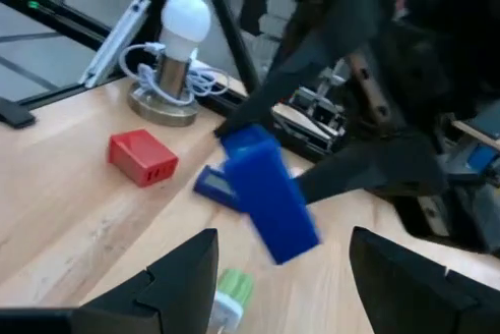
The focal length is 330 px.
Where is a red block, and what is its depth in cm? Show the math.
Pixel: (138, 153)
Edge pixels: (113, 135), (166, 177)
Size in the image = sqrt((166 - 113)^2 + (177 - 135)^2) = 68 px
Physical size: about 6.6 cm
Distance from the camera = focal length * physical size / size in the image = 330 * 6.6 / 68 = 32.0 cm
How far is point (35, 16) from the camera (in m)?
0.530
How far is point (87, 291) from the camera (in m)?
0.224
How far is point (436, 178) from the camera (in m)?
0.138
